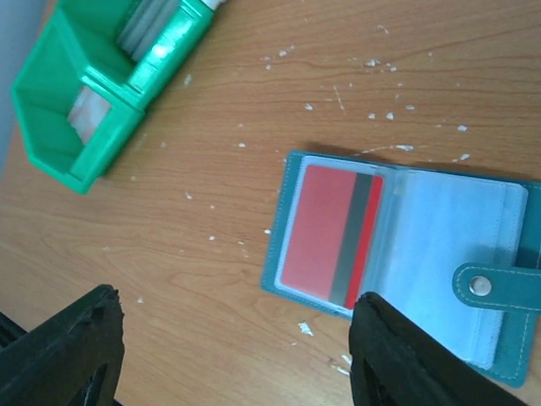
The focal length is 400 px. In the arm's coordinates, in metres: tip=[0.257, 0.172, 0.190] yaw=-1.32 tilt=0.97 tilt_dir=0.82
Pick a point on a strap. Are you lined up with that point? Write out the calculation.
Strap: at (511, 289)
Where the gripper would land, going straight down: (426, 294)
Gap right in the image ≈ 0.040 m
Gap up in the image ≈ 0.003 m
Image right, in the arm's axes = (cos(yaw), sin(yaw)) = (cos(-1.32), sin(-1.32)) = (0.248, -0.969)
Image up, in the arm's axes = (-sin(yaw), cos(yaw)) = (0.969, 0.248)
Move = gap right × image right + gap up × image up = 0.040 × (0.248, -0.969) + 0.003 × (0.969, 0.248) = (0.013, -0.038) m
New position = tip + move = (0.257, 0.172) + (0.013, -0.038) = (0.270, 0.134) m
Length of the move = √(0.013² + (-0.038)²) = 0.040 m
Lined up (within 0.02 m)? 0.040 ≥ 0.02, so no
